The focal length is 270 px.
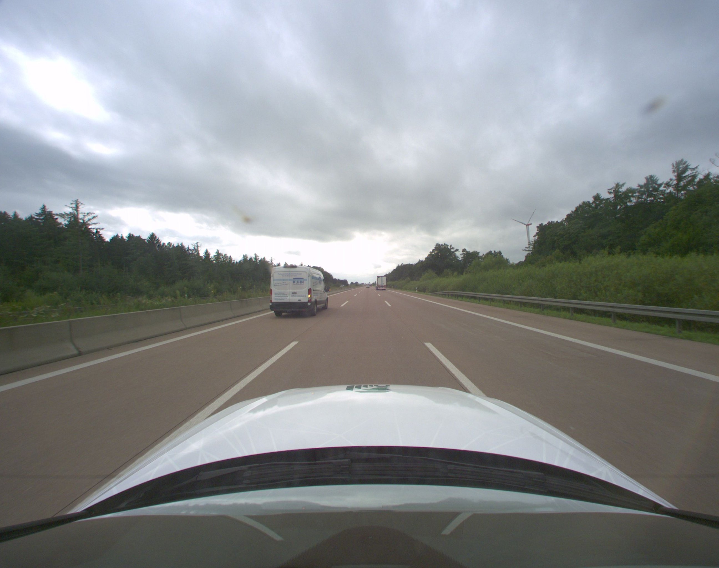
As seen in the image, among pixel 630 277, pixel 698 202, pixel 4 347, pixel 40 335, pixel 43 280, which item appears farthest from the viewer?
pixel 698 202

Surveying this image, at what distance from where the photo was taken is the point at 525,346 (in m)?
6.50

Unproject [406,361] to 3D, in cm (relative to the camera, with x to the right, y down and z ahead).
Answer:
(84, 155, 536)

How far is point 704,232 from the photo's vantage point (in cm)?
3779

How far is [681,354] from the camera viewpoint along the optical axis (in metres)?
5.64

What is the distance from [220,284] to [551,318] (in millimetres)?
84862

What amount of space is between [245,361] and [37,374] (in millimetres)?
3450

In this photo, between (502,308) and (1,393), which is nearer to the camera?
(1,393)

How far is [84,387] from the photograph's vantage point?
414 centimetres

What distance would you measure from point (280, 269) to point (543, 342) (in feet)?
28.9

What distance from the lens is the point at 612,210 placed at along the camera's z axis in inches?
2901

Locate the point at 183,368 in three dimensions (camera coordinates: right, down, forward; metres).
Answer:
(-3.40, 1.60, 5.06)

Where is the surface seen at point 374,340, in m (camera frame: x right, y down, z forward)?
(0.27, 1.57, 7.43)

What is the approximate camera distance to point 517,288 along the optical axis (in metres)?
21.9

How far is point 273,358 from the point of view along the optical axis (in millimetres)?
5831

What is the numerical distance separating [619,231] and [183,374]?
310 feet

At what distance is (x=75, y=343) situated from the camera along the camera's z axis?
6.14m

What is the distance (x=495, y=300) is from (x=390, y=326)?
15804 mm

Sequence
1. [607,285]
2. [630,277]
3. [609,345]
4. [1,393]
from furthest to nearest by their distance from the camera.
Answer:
[607,285], [630,277], [609,345], [1,393]

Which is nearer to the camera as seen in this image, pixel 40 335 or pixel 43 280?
pixel 40 335

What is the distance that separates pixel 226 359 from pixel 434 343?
4.90 meters

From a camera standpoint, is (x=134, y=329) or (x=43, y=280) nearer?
(x=134, y=329)

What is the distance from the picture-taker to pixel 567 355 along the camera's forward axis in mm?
5621
